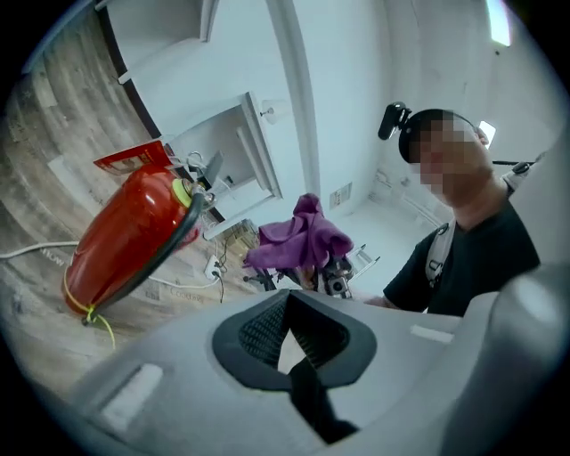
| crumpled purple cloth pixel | (303,236) |
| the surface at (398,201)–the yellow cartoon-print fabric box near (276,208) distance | Yellow cartoon-print fabric box not found. |
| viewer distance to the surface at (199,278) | 0.66 metres. |
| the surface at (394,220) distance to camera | 2.39 metres. |
